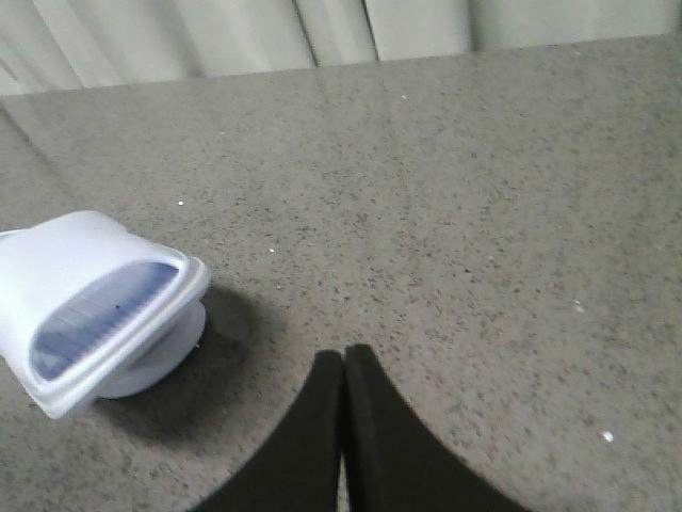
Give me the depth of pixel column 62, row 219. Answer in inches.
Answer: 11.5 in.
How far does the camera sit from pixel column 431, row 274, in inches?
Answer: Maybe 12.3 in.
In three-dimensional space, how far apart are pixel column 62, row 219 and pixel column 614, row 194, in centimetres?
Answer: Around 32.1 cm.
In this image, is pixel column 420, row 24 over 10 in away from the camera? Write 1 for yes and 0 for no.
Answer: 1
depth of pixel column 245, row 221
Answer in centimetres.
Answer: Approximately 40.4 cm.
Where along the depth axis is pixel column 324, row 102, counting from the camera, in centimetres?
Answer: Roughly 50.8 cm from the viewpoint.
